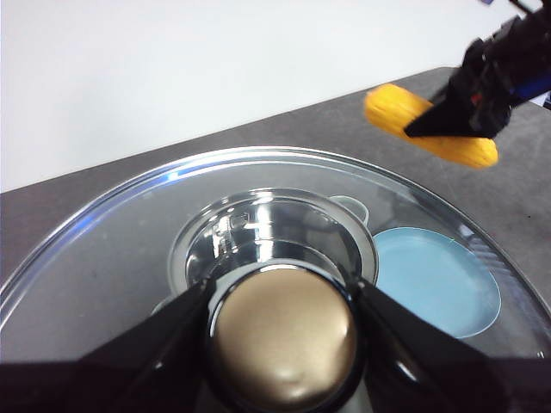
depth from camera for the point at column 424, row 67
I need it in millimetres. Roughly is fine. Write numbers in words. One thousand one hundred eleven millimetres.
How far into the scene is the point at column 114, row 331, counting from the camera? I need it in millimetres. Roughly is fine. Write numbers in words. Five hundred forty-four millimetres.
Estimate depth: the point at column 61, row 125. I need it in millimetres. Roughly is fine. Write numbers in words. Seven hundred twenty millimetres.
How far back from the lens is the point at column 28, row 70? I need it in millimetres. Roughly is fine. Write numbers in words. Six hundred forty-four millimetres.
Is the point at column 184, row 366 farther from the camera than the point at column 16, row 108? Answer yes or no. No.
